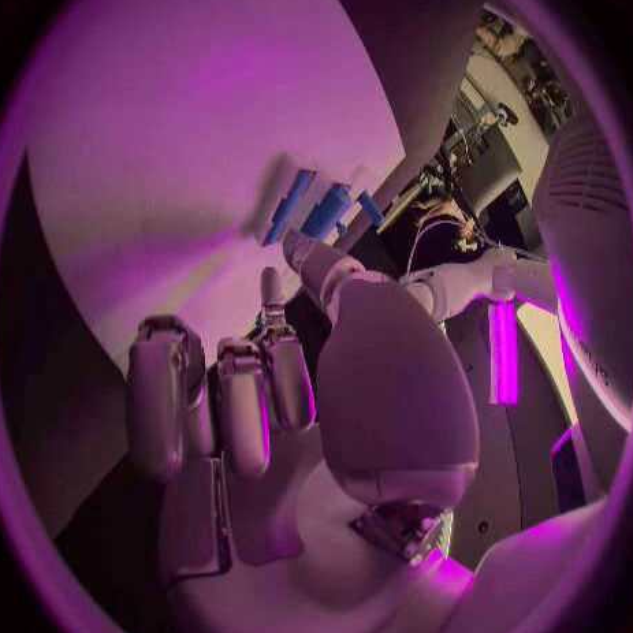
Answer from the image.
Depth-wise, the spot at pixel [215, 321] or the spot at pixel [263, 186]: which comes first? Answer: The spot at pixel [263, 186], I think.
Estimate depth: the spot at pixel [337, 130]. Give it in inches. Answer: Close to 4 inches.
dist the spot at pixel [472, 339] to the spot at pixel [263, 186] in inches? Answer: Approximately 117 inches.
